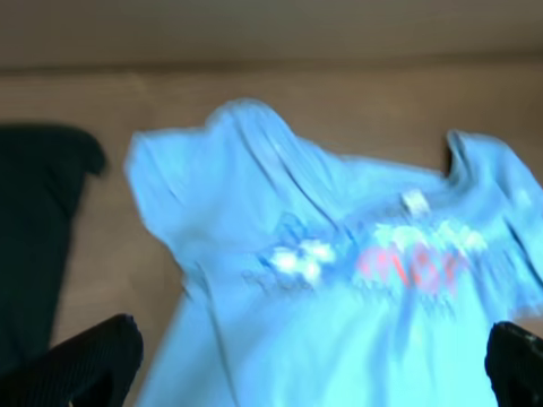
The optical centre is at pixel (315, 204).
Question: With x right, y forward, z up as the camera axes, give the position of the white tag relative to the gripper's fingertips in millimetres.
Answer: (133, 386, 38)

